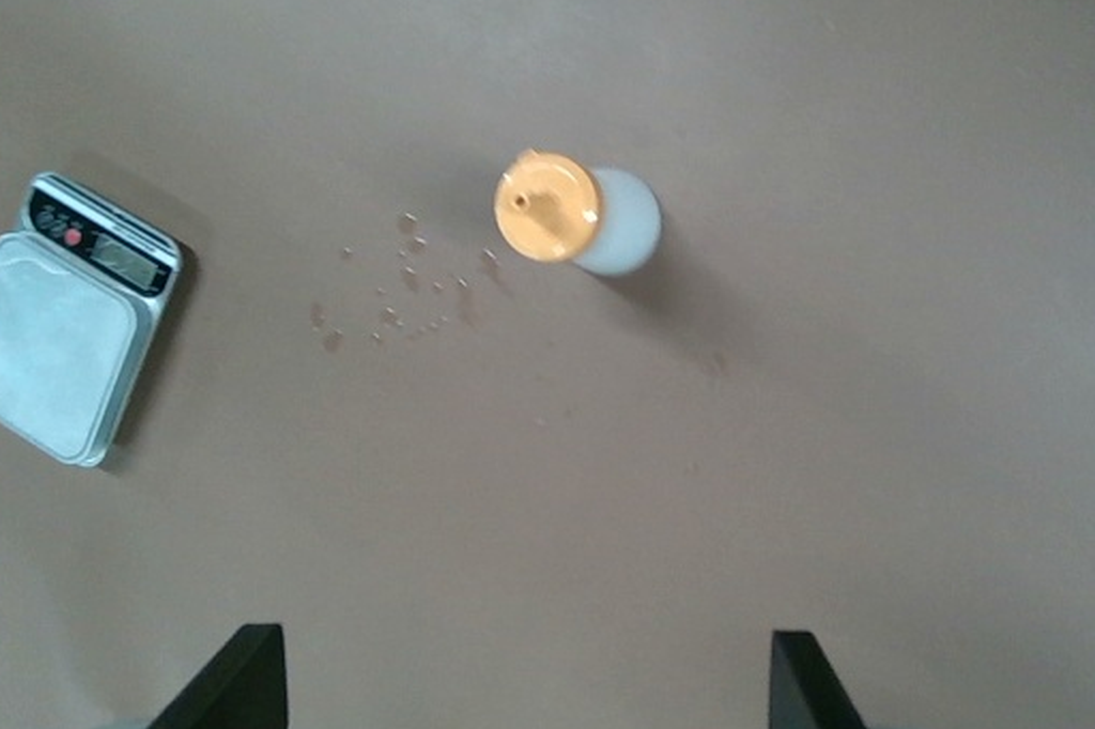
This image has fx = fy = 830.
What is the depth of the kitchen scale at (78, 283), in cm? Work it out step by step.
Actual size ≈ 20.1 cm
Edge pixels: (15, 433), (109, 201)
Size in the image = √((109 - 15)² + (433 - 201)²) = 250 px
Distance from the camera = focal length · actual size / size in the image = 830 · 20.1 / 250 = 66.7 cm
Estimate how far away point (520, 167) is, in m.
0.41
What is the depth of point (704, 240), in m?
0.56
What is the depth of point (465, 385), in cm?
60.5
